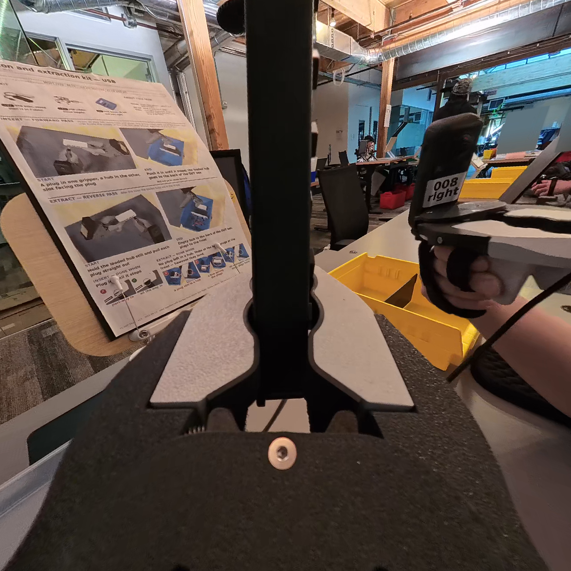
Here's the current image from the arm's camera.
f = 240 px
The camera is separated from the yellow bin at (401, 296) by 21.2 in.
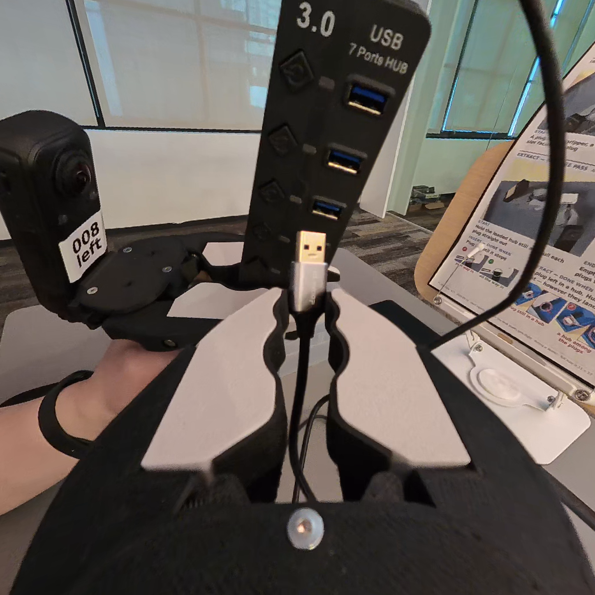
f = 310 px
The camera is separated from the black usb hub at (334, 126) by 4.7 in.
